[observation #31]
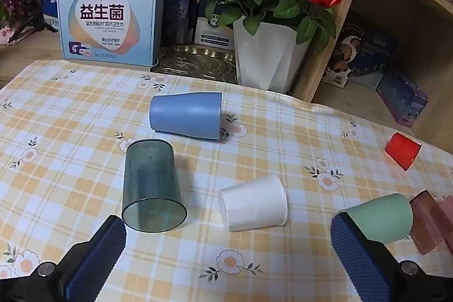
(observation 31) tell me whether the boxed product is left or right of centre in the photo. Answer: Right.
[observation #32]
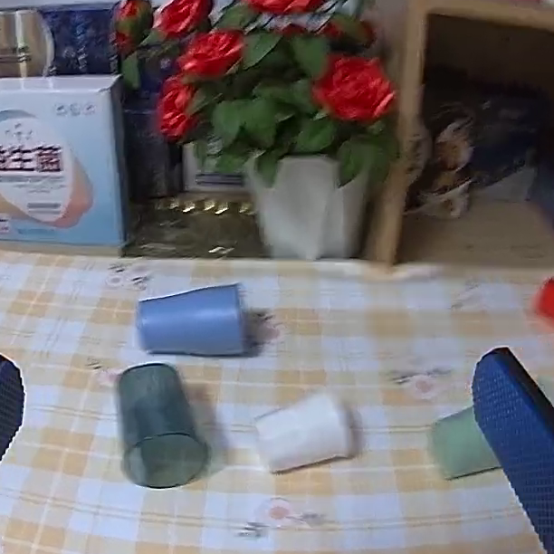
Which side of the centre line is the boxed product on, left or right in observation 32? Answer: Left.
